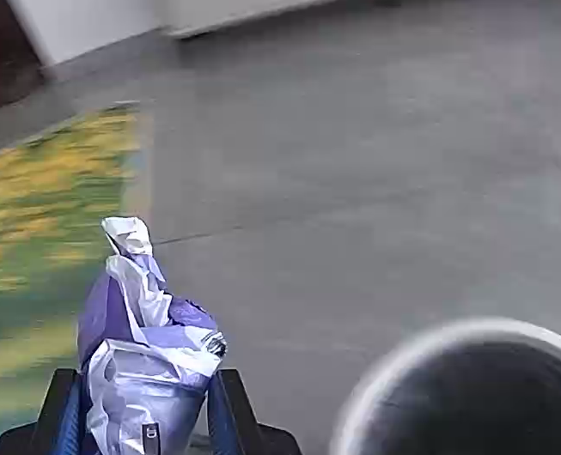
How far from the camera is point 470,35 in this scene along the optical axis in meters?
1.435

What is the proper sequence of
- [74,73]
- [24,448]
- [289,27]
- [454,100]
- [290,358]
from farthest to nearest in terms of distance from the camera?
[74,73]
[289,27]
[454,100]
[290,358]
[24,448]

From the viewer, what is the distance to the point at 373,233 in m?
0.933

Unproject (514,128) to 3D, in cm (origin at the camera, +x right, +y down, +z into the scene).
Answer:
(52.1, -21.4, 106.6)

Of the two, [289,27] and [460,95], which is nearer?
[460,95]

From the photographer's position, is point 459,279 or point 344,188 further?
point 344,188

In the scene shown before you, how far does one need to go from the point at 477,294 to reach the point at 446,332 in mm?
381

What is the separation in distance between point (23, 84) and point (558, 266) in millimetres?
2049

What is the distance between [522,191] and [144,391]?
0.960m

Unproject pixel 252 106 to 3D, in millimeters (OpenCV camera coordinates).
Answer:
(-68, -320, 1389)

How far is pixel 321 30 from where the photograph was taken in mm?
1671

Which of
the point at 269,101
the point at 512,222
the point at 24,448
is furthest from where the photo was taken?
the point at 269,101

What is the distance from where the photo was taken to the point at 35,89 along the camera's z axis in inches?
79.18

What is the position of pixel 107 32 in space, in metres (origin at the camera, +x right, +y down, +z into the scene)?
(-0.636, -0.770, 1.878)

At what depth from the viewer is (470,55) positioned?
52.92 inches

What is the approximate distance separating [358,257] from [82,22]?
1548mm

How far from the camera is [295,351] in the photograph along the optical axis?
780mm

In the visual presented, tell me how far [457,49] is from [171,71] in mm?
937

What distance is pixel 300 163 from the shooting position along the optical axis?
3.730 feet

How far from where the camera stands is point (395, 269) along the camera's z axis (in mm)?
857

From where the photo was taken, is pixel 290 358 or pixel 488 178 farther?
pixel 488 178

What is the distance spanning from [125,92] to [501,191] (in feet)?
4.153

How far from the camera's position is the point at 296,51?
5.204 feet
